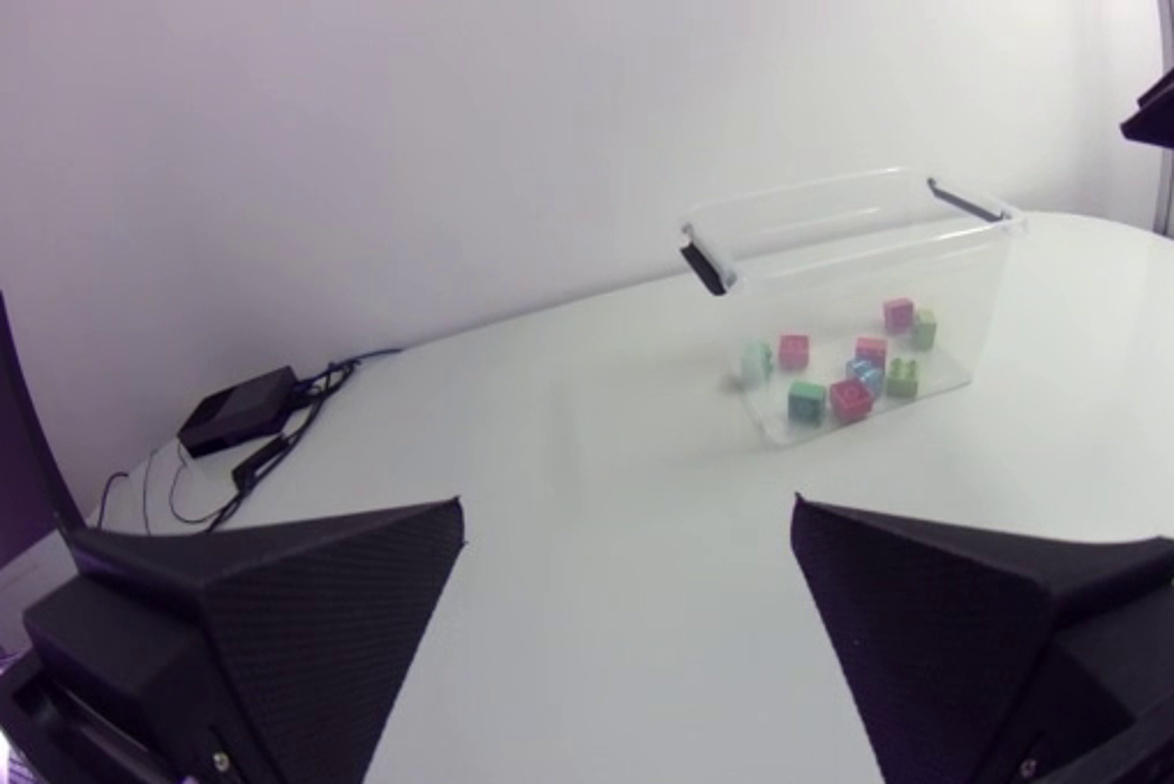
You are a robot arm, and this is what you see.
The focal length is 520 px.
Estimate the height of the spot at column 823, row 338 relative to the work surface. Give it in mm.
About 110 millimeters
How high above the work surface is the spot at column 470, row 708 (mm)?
About 0 millimeters
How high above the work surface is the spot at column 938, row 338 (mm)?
About 74 millimeters
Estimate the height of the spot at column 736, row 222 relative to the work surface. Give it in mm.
About 155 millimeters
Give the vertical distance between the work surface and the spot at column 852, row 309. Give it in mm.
About 130 millimeters
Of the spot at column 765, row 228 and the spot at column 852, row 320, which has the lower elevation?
The spot at column 852, row 320
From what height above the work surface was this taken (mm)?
About 328 millimeters
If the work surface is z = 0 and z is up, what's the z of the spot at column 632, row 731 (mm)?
About 0 millimeters
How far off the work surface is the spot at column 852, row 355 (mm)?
About 85 millimeters
